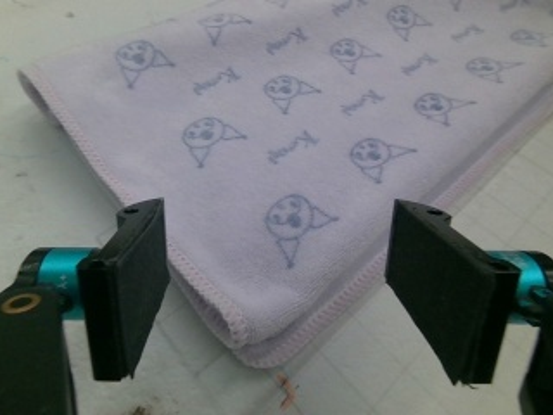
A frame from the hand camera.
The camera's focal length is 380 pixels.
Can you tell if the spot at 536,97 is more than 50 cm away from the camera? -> No.
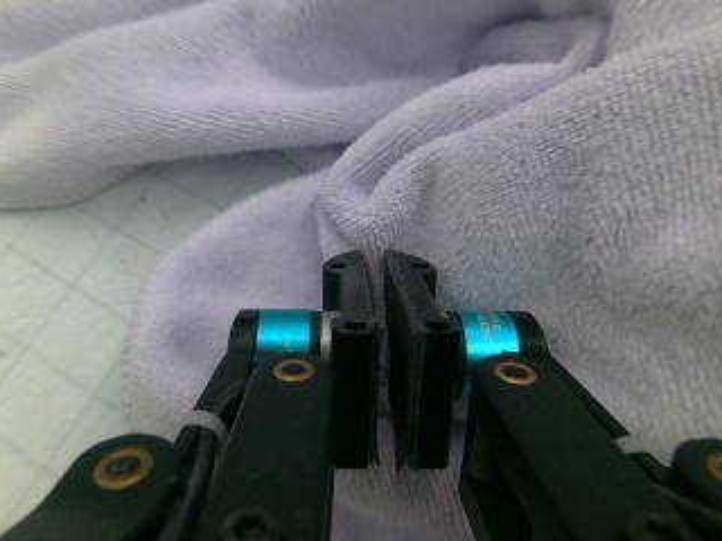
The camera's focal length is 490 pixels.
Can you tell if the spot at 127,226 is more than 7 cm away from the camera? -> Yes.
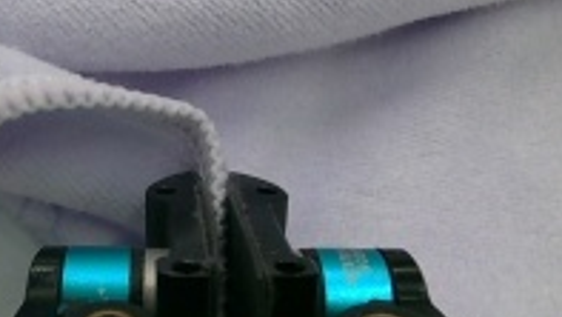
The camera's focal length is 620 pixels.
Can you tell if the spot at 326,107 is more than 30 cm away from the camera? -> No.
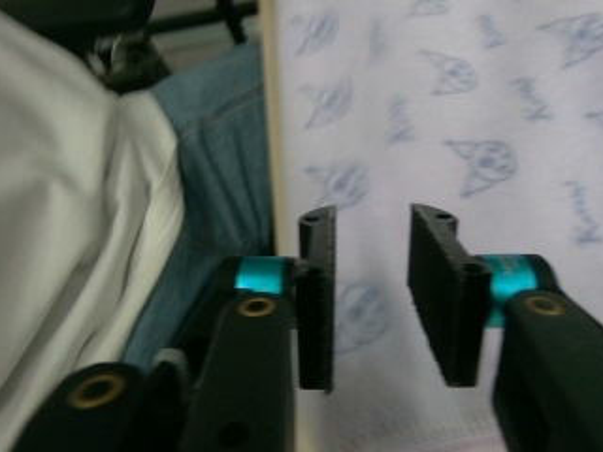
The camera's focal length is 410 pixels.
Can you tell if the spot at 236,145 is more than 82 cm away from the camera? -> No.
